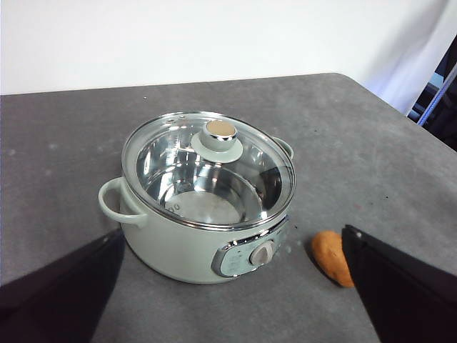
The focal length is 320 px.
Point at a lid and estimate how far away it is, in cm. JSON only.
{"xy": [210, 186], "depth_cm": 56.7}
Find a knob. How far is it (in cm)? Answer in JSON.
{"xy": [260, 256], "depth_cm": 40.9}
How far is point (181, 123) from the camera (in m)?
0.507
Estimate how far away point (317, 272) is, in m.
0.515
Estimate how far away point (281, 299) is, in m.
0.468
